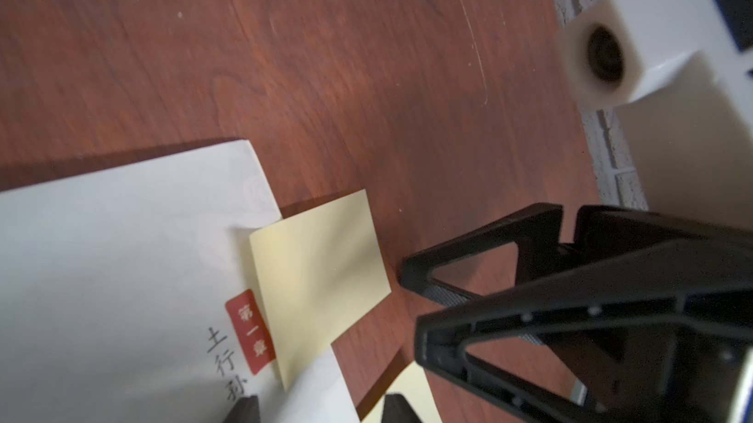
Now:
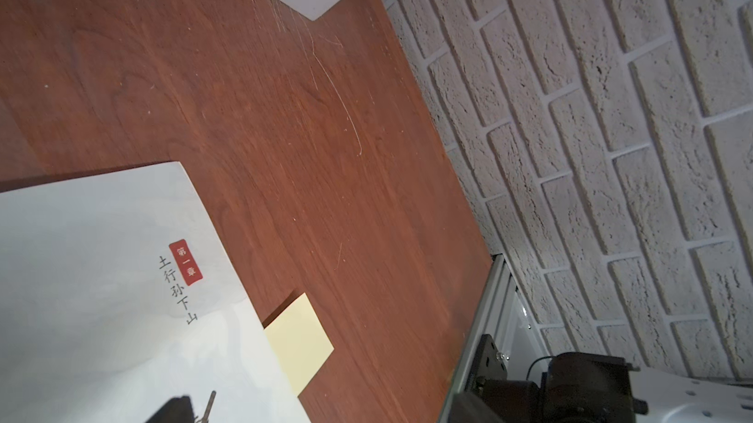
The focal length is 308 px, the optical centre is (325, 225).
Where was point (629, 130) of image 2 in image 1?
out of view
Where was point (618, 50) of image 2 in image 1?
out of view
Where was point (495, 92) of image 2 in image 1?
hidden
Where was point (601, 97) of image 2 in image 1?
out of view
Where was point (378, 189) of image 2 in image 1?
[502, 169]
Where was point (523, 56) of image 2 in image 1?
out of view
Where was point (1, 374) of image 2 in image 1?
out of view
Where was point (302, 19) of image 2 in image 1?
out of view
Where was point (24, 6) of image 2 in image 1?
out of view
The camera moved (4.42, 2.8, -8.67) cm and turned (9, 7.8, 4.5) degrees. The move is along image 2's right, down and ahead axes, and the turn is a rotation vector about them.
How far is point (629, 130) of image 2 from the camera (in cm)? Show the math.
Same point in image 1: out of view, so can't triangulate
Depth ≈ 43.2 cm
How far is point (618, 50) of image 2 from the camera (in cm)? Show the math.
Same point in image 1: out of view, so can't triangulate
Depth ≈ 40.5 cm
